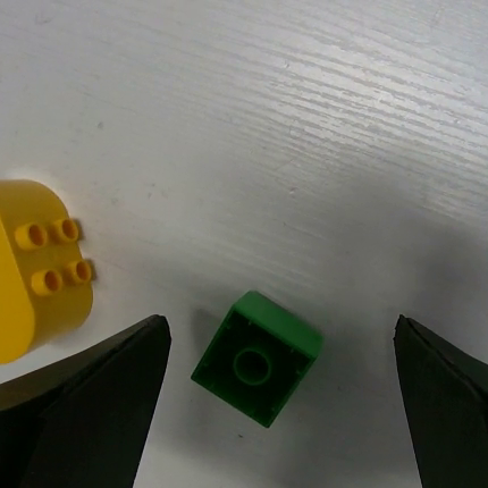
Is more or less of the yellow brick located at (5, 267) found on the photo's left half than on its right half?
more

To push the yellow brick located at (5, 267) toward the green brick located at (257, 358), which side of the yellow brick located at (5, 267) does my hand go on, left or right, from the camera's view?
left

